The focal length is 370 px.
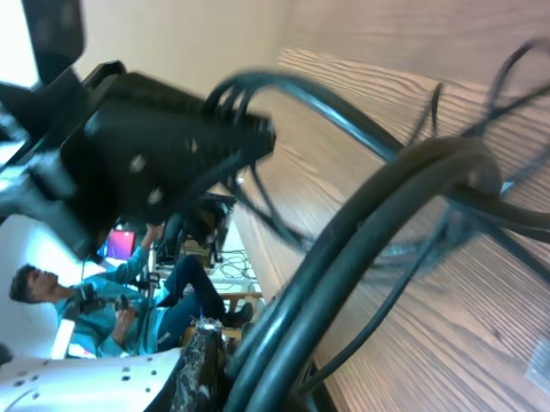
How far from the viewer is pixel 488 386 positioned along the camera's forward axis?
0.922 ft

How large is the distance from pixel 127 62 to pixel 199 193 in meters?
0.687

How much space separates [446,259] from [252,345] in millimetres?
306

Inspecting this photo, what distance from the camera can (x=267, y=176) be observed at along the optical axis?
766mm

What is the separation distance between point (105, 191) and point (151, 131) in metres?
0.040

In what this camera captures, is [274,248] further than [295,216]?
Yes

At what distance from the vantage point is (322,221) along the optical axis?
53.4 cm

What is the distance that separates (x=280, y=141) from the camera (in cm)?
73.2

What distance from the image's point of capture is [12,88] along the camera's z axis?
0.153 metres

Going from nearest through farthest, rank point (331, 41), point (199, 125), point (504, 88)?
point (199, 125)
point (504, 88)
point (331, 41)

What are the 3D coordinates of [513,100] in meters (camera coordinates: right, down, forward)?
(0.181, -0.081, 0.301)

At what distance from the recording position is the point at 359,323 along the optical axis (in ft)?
1.385

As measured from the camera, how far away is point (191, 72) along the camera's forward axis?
795 millimetres

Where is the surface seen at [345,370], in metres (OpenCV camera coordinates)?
(0.078, 0.186, 0.430)

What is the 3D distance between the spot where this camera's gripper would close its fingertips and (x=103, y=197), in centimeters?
11.1

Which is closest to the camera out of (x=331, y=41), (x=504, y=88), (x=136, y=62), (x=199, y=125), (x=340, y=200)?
(x=199, y=125)

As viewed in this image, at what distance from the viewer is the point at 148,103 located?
0.551 ft

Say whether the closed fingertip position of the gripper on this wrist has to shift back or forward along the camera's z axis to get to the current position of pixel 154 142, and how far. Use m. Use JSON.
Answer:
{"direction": "forward", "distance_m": 0.065}

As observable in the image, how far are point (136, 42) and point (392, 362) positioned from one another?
0.727 meters

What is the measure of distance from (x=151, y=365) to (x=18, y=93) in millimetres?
343

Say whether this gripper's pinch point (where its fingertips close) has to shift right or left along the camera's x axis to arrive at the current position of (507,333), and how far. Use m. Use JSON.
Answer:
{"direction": "right", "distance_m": 0.171}

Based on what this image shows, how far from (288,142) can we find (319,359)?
0.381 meters

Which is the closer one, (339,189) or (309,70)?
(339,189)

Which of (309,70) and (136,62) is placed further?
(136,62)

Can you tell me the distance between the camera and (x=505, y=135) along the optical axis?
11.89 inches

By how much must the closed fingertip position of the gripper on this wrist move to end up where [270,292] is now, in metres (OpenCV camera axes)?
(0.001, 0.115, 0.550)

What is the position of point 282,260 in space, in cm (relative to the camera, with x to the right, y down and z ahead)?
(1.1, 9.1, 63.1)
